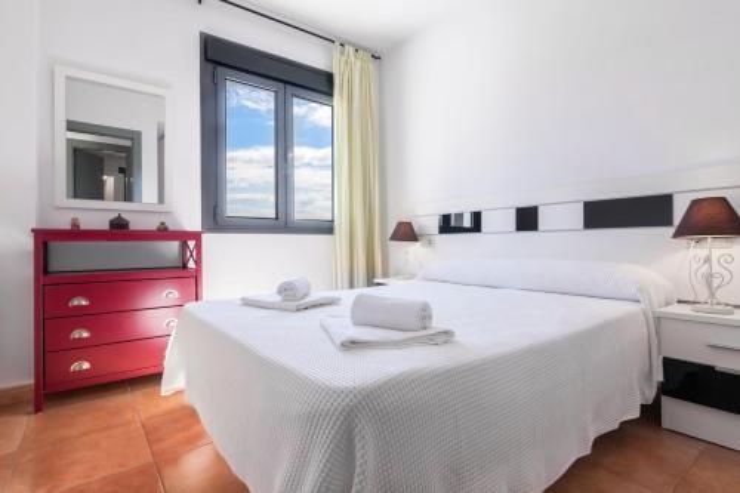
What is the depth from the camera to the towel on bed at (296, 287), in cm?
175.1
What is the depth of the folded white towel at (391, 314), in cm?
118.5
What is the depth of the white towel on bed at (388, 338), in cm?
109.3
